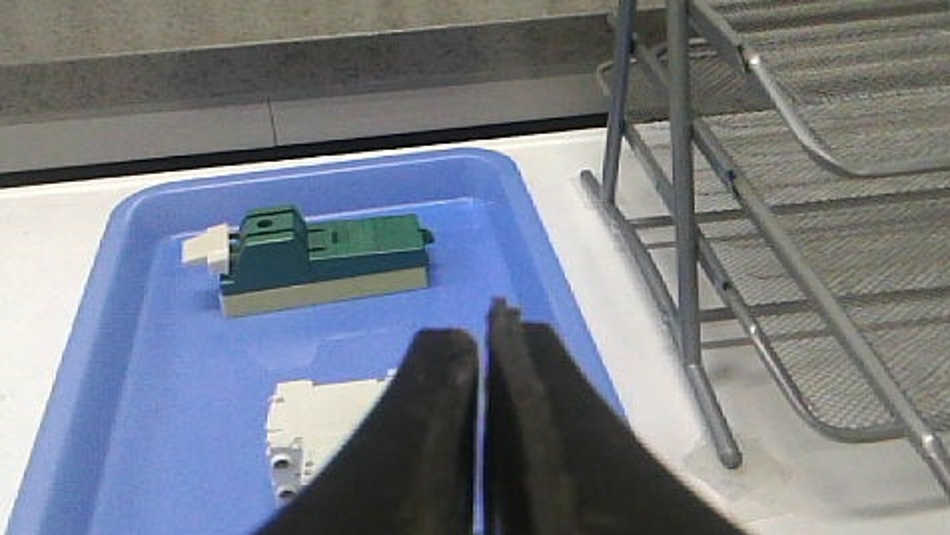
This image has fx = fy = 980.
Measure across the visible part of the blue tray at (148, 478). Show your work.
Actual size ≈ 28.2 cm
Edge pixels: (39, 433), (546, 238)
Size in pixels = √((546 - 39)² + (433 - 238)²) = 543 px
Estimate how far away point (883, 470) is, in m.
0.45
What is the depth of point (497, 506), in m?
0.10
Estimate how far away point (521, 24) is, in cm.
71.8
